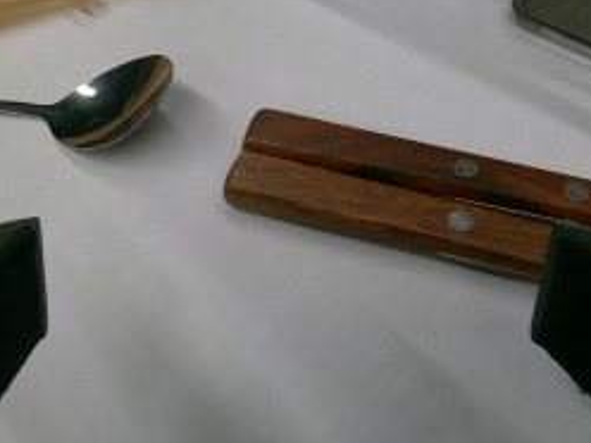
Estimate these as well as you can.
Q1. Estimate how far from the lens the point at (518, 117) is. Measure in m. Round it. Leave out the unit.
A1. 0.16

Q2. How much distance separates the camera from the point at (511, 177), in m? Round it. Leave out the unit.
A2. 0.14

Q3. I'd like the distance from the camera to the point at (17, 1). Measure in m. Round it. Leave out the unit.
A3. 0.19

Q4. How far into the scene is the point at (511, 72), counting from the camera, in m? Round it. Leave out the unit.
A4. 0.17

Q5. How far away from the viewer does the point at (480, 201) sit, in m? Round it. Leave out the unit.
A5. 0.14

